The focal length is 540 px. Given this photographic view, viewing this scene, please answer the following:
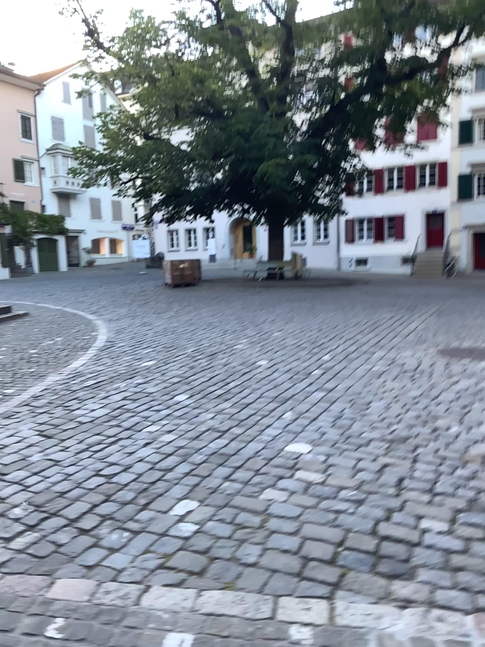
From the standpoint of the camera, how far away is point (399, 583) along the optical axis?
7.09 ft

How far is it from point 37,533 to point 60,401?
2168 mm

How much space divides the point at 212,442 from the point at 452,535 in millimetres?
1748

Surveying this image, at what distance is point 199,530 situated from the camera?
2.61 meters

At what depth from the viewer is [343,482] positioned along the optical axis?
3.07m

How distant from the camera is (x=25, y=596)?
2.13 meters

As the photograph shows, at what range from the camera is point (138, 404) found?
182 inches

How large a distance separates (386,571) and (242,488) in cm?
103

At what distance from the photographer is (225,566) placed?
2.31 metres

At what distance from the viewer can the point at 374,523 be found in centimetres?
263

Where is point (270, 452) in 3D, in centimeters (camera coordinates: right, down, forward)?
(19, 90, 356)

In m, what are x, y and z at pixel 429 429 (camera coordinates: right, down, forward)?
(1.33, 0.80, 3.81)

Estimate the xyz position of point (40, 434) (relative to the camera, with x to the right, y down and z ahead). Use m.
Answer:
(-1.47, 0.87, 3.93)

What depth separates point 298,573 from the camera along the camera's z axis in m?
2.23

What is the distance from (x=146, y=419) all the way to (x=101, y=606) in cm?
223

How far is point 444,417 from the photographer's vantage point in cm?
403
